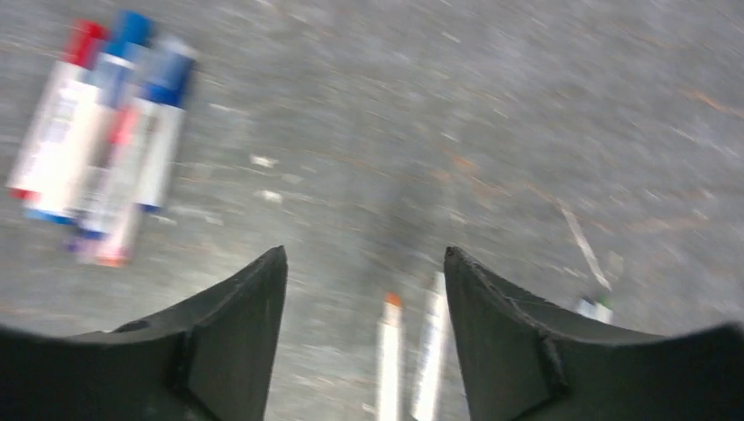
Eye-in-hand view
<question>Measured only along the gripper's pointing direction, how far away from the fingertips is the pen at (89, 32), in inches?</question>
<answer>About 6.4 inches</answer>
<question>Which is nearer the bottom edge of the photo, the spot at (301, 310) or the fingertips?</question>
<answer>The spot at (301, 310)</answer>
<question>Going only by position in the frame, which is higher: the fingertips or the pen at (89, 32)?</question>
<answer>The pen at (89, 32)</answer>
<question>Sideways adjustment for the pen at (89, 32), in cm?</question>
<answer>18.1 centimetres to the left</answer>
